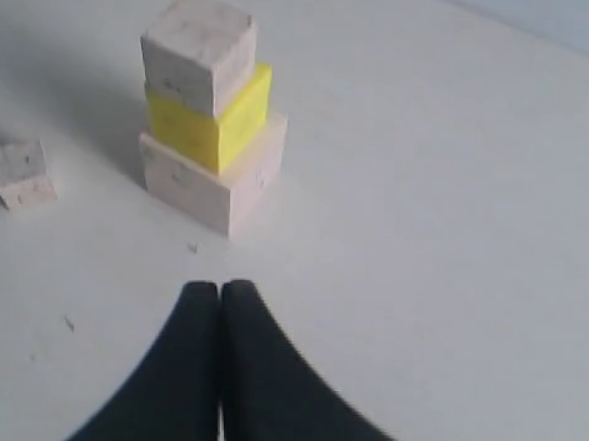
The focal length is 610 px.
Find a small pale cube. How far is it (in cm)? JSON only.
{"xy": [220, 201], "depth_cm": 44.8}
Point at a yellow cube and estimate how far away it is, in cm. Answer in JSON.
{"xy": [204, 139], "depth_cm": 40.3}
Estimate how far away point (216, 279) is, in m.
0.468
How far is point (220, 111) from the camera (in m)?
0.381
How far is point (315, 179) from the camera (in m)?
0.518
